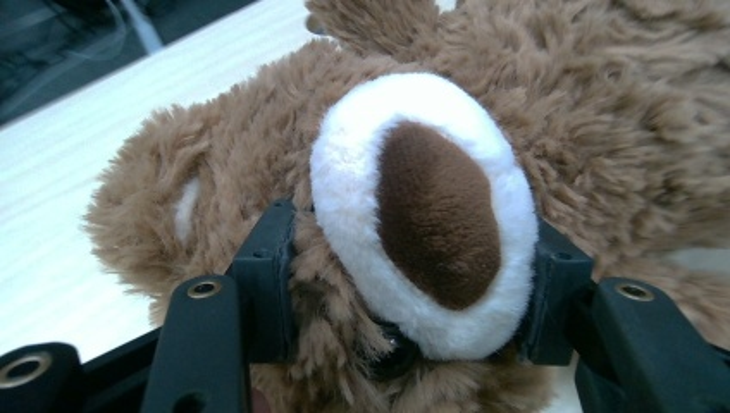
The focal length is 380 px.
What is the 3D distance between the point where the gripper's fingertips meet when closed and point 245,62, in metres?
0.244

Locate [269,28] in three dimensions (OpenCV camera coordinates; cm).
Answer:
(-8.2, -15.4, 32.1)

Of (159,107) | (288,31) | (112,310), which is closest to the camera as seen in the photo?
(112,310)

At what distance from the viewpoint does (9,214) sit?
0.790 ft

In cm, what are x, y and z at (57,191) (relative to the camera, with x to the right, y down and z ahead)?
(-20.4, -1.0, 24.6)

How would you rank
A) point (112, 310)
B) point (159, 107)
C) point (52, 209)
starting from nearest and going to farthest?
point (112, 310), point (52, 209), point (159, 107)

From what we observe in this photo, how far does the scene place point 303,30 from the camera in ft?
1.021

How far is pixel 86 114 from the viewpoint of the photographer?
0.291 meters

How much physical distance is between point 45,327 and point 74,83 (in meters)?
1.754

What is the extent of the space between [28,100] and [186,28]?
0.685 metres

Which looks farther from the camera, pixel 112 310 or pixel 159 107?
pixel 159 107

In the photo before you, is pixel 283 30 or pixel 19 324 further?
pixel 283 30

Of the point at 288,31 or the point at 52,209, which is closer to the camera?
the point at 52,209

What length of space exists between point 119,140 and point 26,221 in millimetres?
75

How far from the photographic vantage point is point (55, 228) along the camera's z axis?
22.8 centimetres

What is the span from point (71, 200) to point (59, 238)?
29 mm

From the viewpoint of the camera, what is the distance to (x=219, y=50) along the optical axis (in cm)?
31.3

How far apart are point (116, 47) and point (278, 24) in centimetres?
173.2

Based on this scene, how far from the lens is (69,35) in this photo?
5.418 feet

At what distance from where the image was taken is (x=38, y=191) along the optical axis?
0.816 feet

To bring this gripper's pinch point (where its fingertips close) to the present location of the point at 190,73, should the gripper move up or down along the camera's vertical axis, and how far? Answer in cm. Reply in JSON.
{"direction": "up", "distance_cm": 11.6}

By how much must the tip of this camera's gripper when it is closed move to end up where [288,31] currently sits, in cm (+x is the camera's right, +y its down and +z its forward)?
(-7.4, -15.5, 20.0)

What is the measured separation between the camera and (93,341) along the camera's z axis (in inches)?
7.15

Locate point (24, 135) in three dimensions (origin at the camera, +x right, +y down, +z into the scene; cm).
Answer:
(-26.3, -5.5, 28.7)

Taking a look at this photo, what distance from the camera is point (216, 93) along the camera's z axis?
0.919 feet

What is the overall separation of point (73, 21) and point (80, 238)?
1.999m
